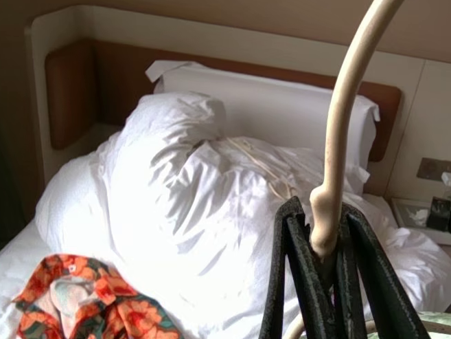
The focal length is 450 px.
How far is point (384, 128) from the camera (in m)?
1.617
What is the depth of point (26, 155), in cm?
184.7
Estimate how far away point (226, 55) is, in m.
1.486
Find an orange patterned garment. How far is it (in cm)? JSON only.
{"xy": [81, 307], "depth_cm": 90.8}
